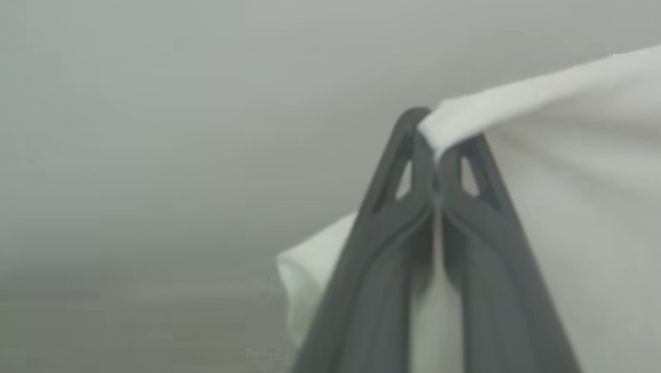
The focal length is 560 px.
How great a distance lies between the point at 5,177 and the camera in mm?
593

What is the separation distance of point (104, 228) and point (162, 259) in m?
0.063

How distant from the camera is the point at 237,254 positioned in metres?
0.634

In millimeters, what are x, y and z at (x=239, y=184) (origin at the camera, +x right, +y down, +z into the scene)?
(-84, -4, 579)

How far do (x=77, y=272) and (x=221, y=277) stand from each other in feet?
0.432

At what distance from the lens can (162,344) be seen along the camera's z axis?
0.409 metres

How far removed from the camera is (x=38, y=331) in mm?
423

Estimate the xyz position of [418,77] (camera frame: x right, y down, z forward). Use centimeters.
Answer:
(7.6, -9.6, 49.3)

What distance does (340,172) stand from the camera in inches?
22.15

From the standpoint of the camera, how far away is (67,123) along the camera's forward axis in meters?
0.549

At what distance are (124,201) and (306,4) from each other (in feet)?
0.889

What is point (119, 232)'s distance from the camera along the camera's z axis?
624 mm

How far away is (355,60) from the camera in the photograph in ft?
1.602

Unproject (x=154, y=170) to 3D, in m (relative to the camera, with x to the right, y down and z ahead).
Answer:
(-0.160, -0.018, 0.575)

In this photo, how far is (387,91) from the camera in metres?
0.504

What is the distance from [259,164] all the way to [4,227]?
25.9 centimetres

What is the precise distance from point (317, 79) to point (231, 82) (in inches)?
2.87
